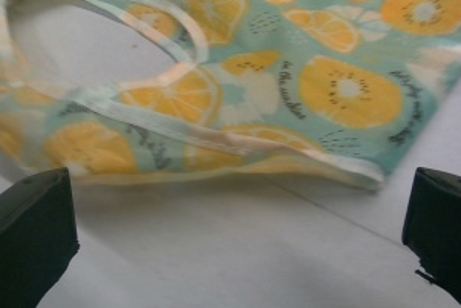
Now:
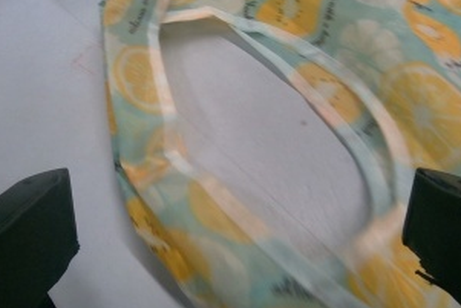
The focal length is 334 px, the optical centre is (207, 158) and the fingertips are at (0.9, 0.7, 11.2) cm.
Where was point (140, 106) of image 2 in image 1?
out of view
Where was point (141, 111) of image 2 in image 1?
out of view
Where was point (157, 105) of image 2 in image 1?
out of view
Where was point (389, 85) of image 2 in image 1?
out of view
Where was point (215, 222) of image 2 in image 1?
[31, 100]
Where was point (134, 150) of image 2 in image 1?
out of view
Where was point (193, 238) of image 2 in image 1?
[12, 112]
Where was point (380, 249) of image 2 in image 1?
[161, 85]
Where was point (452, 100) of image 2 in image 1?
out of view
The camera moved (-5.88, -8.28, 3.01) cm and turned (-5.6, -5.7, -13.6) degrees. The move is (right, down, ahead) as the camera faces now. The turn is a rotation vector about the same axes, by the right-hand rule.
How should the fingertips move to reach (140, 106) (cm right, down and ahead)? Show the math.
Match in image 1: out of view, so can't triangulate
Estimated depth ≈ 16.4 cm
Right of the camera = (x - centre x) × depth / focal length = (140 - 207) × 16.4 / 334 = -3.3 cm
Down from the camera = (y - centre y) × depth / focal length = (106 - 158) × 16.4 / 334 = -2.6 cm
From the fingertips = (right, down, depth) - fingertips = (-3.3, -2.6, 16.4) - (0.9, 0.7, 11.2) = (-4.2, -3.3, 5.2) cm
If I closed now, would that point be between the fingertips? no
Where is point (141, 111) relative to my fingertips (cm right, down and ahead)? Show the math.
Match in image 1: out of view, so can't triangulate
Estimated depth ≈ 16.3 cm
Right of the camera = (x - centre x) × depth / focal length = (141 - 207) × 16.3 / 334 = -3.2 cm
Down from the camera = (y - centre y) × depth / focal length = (111 - 158) × 16.3 / 334 = -2.3 cm
From the fingertips = (right, down, depth) - fingertips = (-3.2, -2.3, 16.3) - (0.9, 0.7, 11.2) = (-4.1, -3.0, 5.1) cm
If I closed now, would that point be between the fingertips? no
